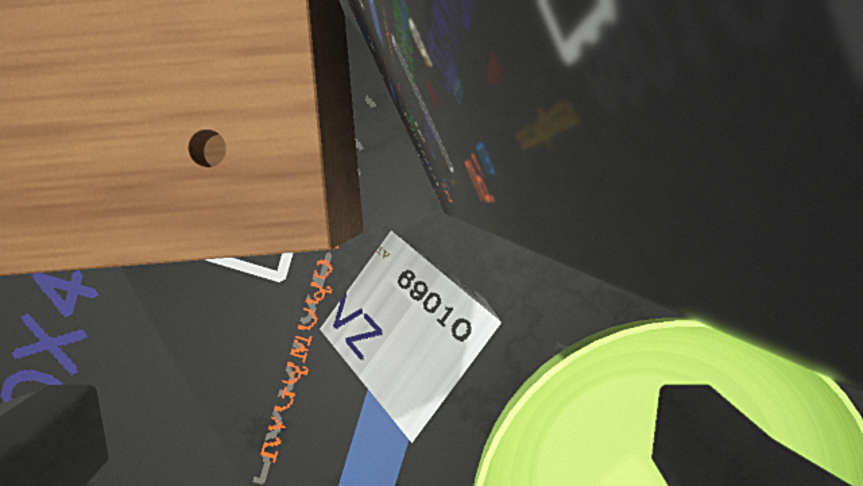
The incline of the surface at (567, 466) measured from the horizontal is 0 deg.
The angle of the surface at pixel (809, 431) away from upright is 39 deg.
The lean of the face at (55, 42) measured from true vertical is 90 deg.
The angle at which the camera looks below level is 86 deg.
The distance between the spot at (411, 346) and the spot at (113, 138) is 10.2 centimetres.
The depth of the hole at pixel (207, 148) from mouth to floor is 0.9 centimetres.
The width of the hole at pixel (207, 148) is 0.9 centimetres.
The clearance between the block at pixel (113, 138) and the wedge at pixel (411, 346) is 0.8 centimetres.
